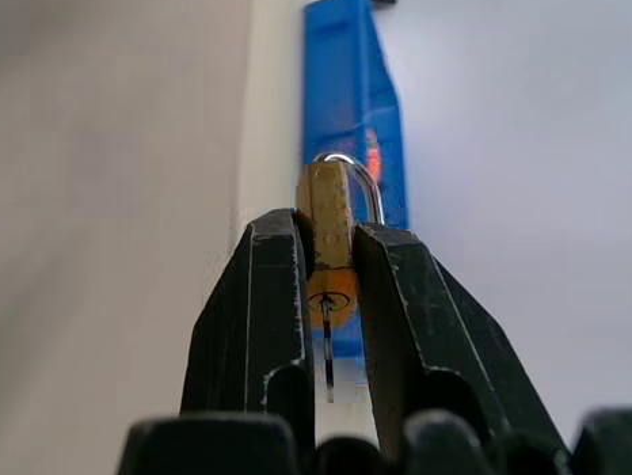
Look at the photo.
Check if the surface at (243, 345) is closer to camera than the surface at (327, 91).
Yes

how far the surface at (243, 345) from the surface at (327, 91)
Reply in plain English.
The distance from the surface at (243, 345) to the surface at (327, 91) is 43.7 cm.

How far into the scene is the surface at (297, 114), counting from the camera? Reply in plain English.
The image puts the surface at (297, 114) at a depth of 50.2 cm.

